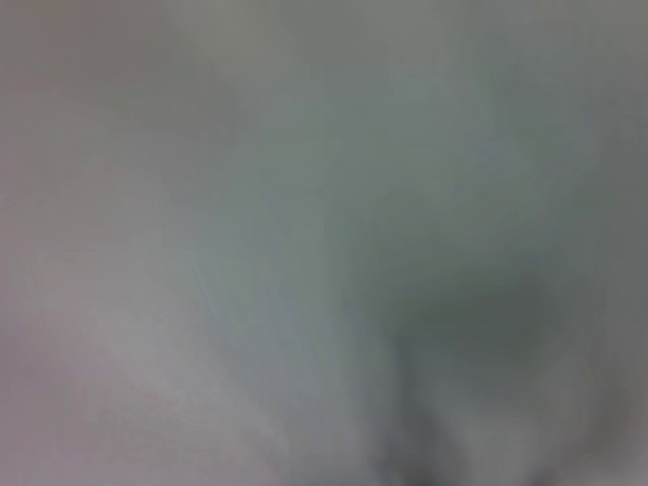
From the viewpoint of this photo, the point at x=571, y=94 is 12.6 centimetres away.
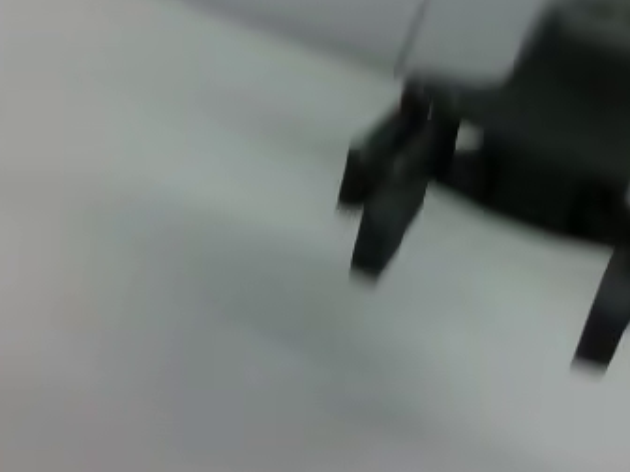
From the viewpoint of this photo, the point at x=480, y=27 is 85.0 centimetres away.
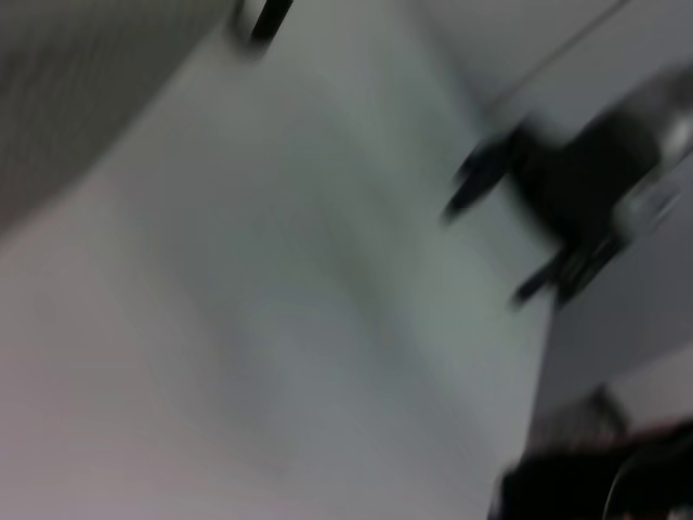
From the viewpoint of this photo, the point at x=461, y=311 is 60.7 centimetres away.
